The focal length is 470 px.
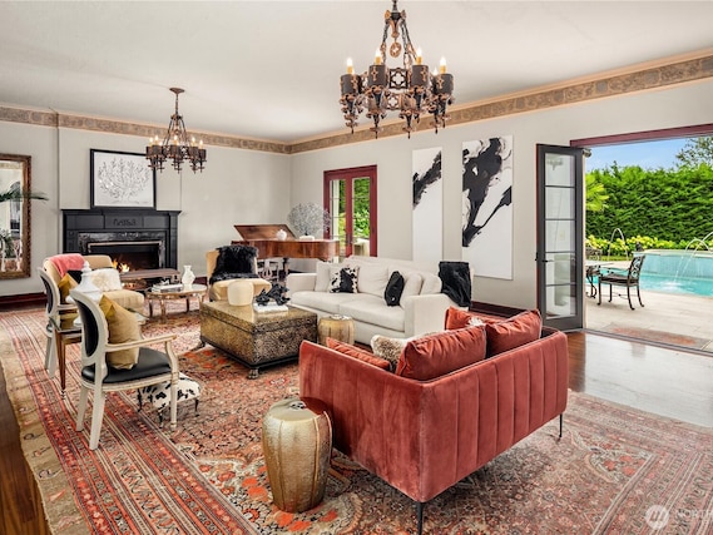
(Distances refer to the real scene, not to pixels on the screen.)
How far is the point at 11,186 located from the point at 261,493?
6.84 metres

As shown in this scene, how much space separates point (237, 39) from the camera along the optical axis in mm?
4261

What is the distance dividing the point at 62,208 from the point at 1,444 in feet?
17.9

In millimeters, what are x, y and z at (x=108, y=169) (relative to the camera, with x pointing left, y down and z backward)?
(4049, -1596, -7641)

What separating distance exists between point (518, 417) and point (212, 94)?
18.2 ft

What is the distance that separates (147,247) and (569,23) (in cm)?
713

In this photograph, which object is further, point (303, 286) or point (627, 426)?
point (303, 286)

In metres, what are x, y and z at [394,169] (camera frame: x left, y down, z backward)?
(-0.62, -1.62, -7.71)

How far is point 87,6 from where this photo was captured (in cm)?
361

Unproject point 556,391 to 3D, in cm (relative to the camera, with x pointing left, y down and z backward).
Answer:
(-117, 72, -270)

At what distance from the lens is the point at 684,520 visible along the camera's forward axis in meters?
2.08

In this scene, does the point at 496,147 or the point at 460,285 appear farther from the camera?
the point at 496,147

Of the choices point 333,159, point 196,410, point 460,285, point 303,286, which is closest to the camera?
point 196,410

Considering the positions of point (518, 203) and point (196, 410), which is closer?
point (196, 410)

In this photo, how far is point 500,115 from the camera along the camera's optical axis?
6209 millimetres

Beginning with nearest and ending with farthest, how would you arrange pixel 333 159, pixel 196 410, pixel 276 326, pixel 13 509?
pixel 13 509 → pixel 196 410 → pixel 276 326 → pixel 333 159

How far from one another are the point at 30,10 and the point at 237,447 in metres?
3.75

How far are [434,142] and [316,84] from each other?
7.13 ft

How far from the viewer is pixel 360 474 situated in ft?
8.07

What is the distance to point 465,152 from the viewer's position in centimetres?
664

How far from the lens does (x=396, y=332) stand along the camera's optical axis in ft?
14.3

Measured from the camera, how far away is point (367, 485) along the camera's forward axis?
236 centimetres

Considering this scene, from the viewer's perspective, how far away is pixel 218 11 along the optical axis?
3.69 metres
